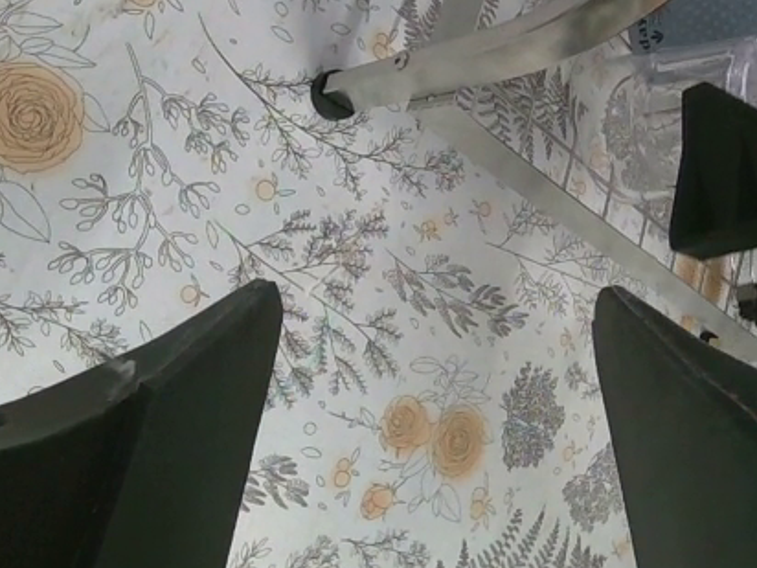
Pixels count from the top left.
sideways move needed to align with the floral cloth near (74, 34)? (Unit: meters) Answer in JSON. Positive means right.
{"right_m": -0.132}

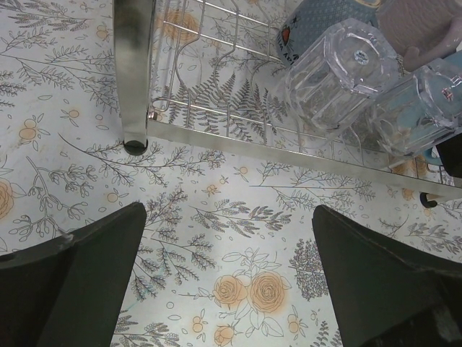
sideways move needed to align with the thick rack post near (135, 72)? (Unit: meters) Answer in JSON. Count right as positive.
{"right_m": -0.053}

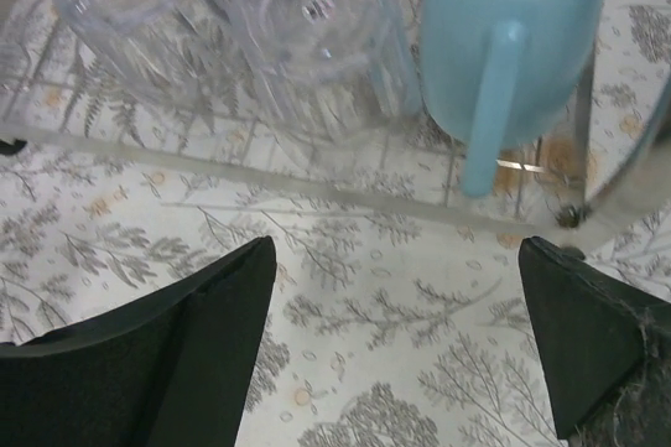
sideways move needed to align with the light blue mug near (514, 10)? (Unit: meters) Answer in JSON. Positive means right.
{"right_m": 0.040}

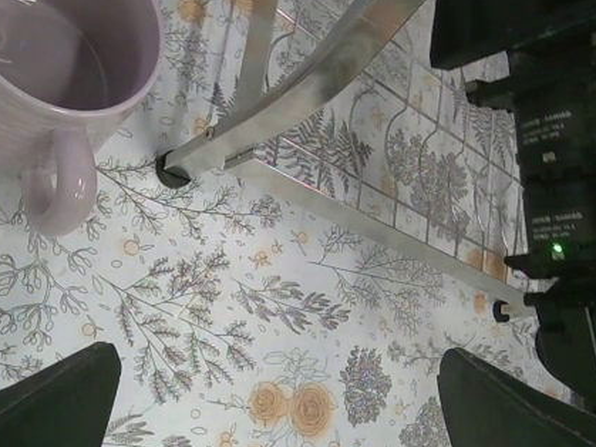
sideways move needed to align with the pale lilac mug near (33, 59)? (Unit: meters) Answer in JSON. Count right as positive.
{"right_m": -0.132}

